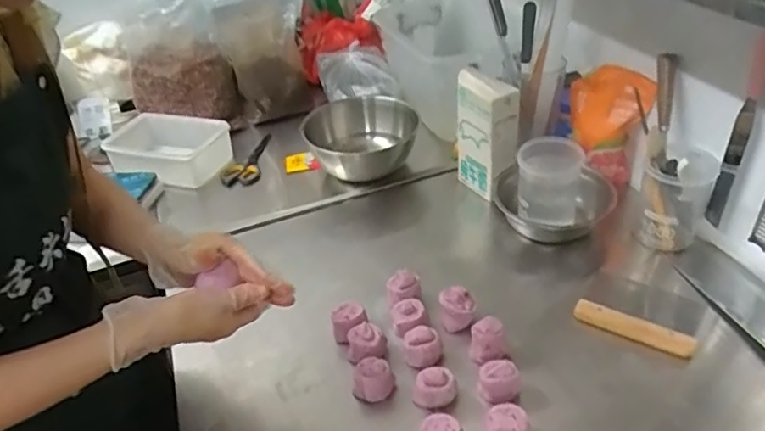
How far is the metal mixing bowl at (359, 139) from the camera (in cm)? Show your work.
Edges: (299, 127), (418, 127)
True span: about 22.9 cm
Span in the image = 418 - 299 = 119 px
Focal length: about 590 px
Distance = focal length * true span / span in the image = 590 * 22.9 / 119 = 113.5 cm
